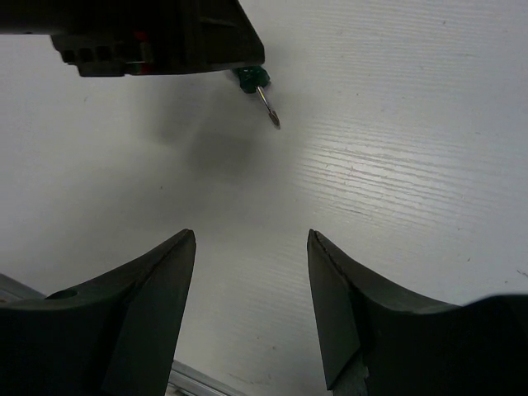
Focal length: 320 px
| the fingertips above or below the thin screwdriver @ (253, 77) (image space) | below |
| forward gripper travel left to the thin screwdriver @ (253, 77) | 16.0 cm |
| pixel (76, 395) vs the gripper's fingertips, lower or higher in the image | lower |
